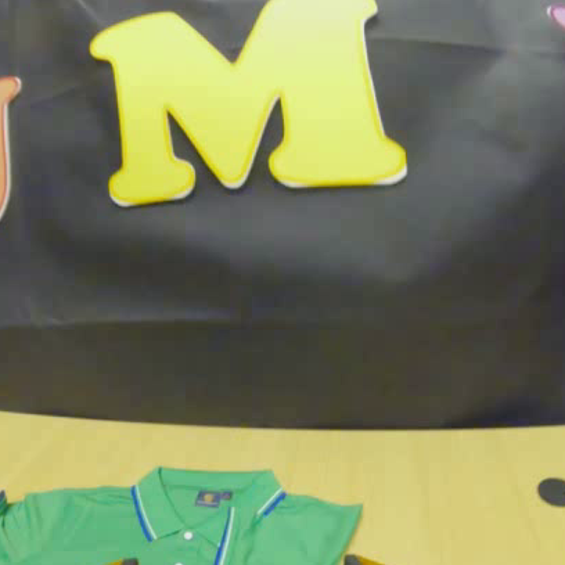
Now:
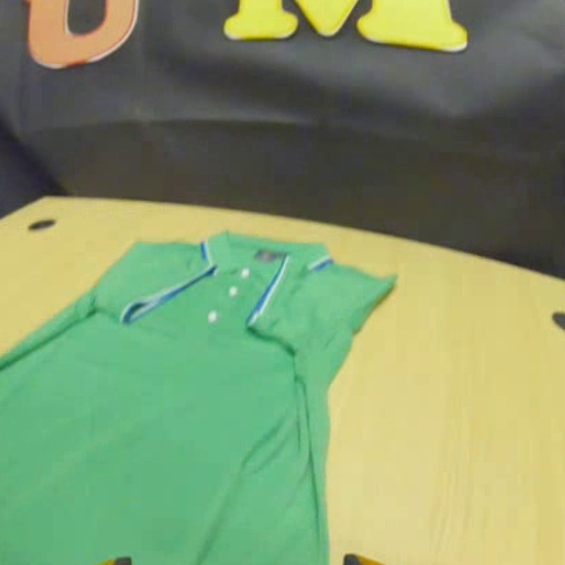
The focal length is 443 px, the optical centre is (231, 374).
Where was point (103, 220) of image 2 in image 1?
[22, 447]
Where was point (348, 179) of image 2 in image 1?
[284, 374]
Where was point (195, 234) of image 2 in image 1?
[125, 474]
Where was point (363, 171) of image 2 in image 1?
[300, 362]
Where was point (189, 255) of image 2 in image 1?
[122, 511]
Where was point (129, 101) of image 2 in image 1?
[21, 298]
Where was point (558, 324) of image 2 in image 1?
[545, 497]
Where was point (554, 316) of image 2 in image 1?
[539, 487]
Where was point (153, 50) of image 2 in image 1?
[35, 227]
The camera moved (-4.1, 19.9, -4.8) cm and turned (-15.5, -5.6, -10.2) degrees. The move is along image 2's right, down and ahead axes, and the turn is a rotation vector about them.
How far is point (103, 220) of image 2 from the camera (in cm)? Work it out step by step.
Same point in image 1: (22, 447)
Lens distortion: too large to triangulate
Estimated depth ≈ 71.7 cm
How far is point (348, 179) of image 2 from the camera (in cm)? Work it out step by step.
Same point in image 1: (284, 374)
Lens distortion: too large to triangulate
Estimated depth ≈ 59.5 cm
